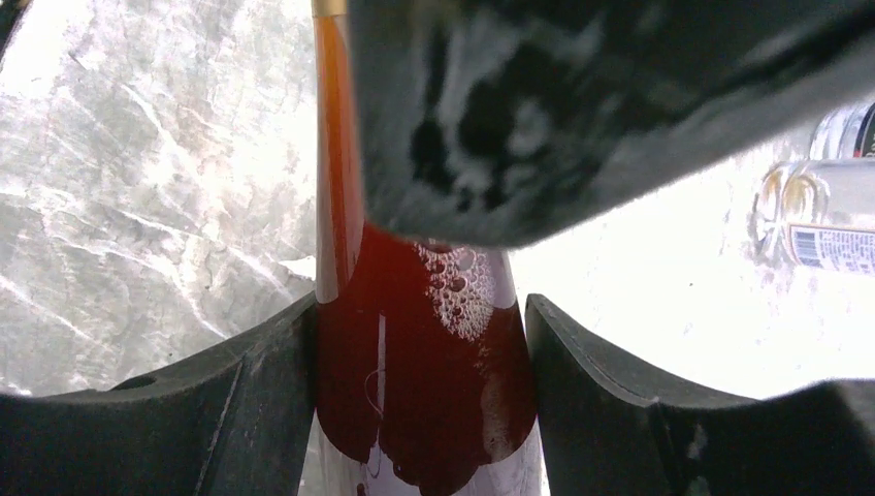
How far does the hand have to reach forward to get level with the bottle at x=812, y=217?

Around 15.3 centimeters

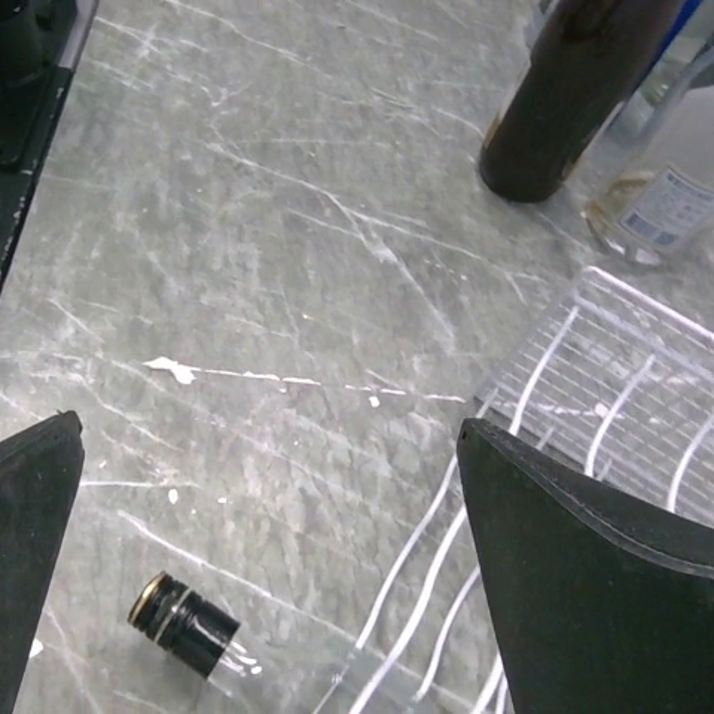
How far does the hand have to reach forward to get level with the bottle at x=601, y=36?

Around 32.5 centimeters

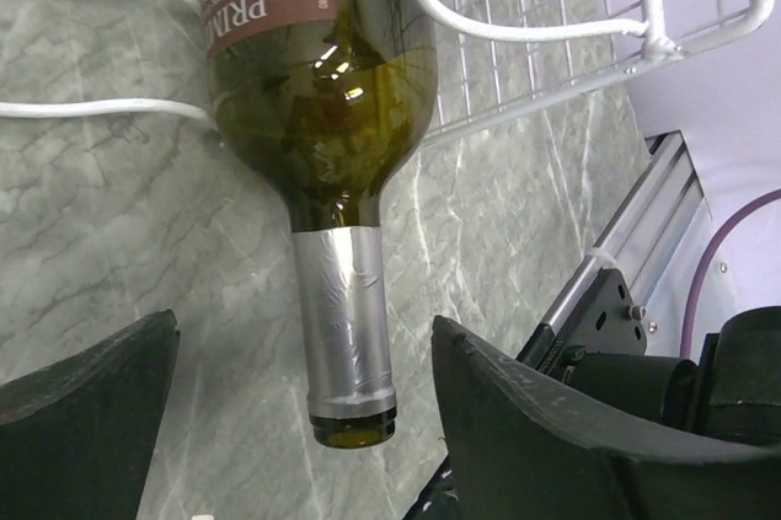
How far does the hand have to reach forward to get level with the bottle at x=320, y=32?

Around 5.6 centimeters

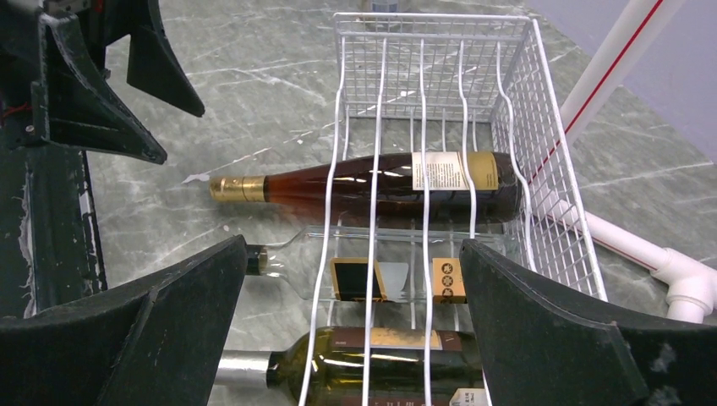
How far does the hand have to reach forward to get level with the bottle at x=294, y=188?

Around 17.7 centimeters

